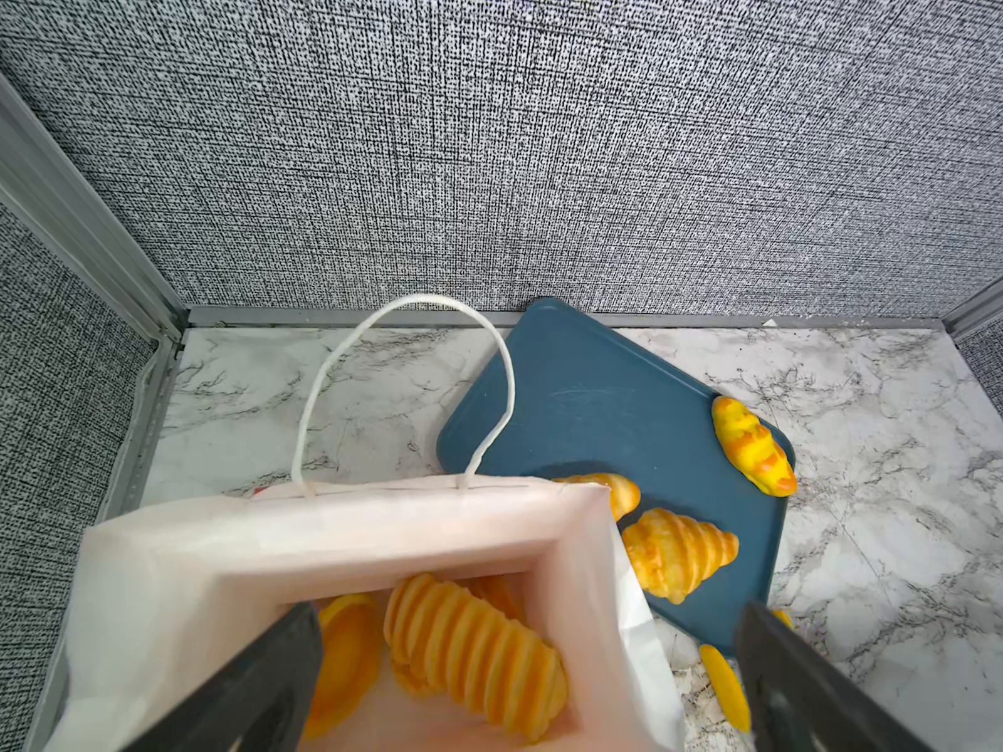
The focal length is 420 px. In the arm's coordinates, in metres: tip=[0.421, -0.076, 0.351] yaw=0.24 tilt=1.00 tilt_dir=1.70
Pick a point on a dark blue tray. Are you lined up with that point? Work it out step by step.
Dark blue tray: at (609, 411)
Going straight down, the gripper lands at: (457, 632)
Error right in the image ≈ 0.170 m
Error up in the image ≈ 0.218 m
Image right, in the arm's axes = (cos(yaw), sin(yaw)) = (cos(0.24), sin(0.24)) = (0.971, 0.238)
Image up, in the arm's axes = (-sin(yaw), cos(yaw)) = (-0.238, 0.971)
Move = error right × image right + error up × image up = 0.170 × (0.971, 0.238) + 0.218 × (-0.238, 0.971) = (0.113, 0.252) m
Goal = tip + move = (0.421, -0.076) + (0.113, 0.252) = (0.534, 0.176) m
Distance to move = √(0.113² + 0.252²) = 0.276 m
Lined up (within 0.02 m)? 0.276 ≥ 0.02, so no
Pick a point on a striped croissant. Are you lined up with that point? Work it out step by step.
Striped croissant: at (679, 549)
Going straight down, the gripper lands at: (457, 632)
Error right in the image ≈ 0.201 m
Error up in the image ≈ 0.063 m
Image right, in the arm's axes = (cos(yaw), sin(yaw)) = (cos(0.24), sin(0.24)) = (0.971, 0.238)
Image up, in the arm's axes = (-sin(yaw), cos(yaw)) = (-0.238, 0.971)
Move = error right × image right + error up × image up = 0.201 × (0.971, 0.238) + 0.063 × (-0.238, 0.971) = (0.180, 0.109) m
Goal = tip + move = (0.421, -0.076) + (0.180, 0.109) = (0.601, 0.033) m
Distance to move = √(0.180² + 0.109²) = 0.210 m
Lined up (within 0.02 m)? 0.210 ≥ 0.02, so no
